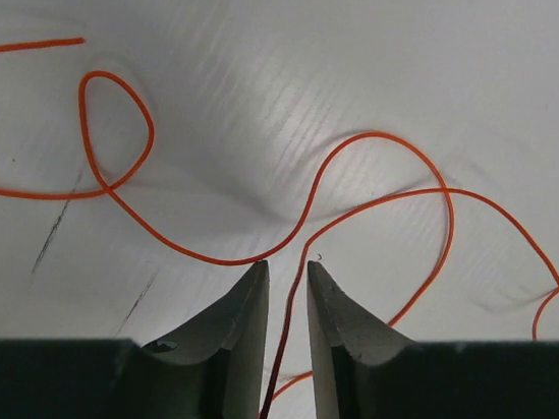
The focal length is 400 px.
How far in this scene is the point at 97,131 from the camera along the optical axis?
0.142 m

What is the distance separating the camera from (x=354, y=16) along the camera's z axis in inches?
5.66

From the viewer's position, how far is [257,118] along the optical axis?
15.0 centimetres

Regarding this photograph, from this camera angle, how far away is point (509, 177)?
0.179 metres

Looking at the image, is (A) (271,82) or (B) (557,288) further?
(B) (557,288)

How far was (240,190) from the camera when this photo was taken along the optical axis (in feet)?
0.520

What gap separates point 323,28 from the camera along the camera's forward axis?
0.143 metres

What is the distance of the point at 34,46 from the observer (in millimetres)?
130

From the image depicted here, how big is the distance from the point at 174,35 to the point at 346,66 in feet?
0.202

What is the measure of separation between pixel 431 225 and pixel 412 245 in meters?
0.012

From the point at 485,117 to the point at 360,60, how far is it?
6.1 cm

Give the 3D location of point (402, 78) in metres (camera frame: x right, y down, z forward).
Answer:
(0.048, -0.051, 0.154)

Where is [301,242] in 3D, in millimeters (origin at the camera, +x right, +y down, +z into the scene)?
(10, 14, 171)

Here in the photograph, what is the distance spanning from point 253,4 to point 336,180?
71mm

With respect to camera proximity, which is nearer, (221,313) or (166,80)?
(221,313)

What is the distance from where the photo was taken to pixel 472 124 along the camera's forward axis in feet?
0.547

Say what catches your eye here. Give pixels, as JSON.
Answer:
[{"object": "single orange cable", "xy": [370, 133]}]
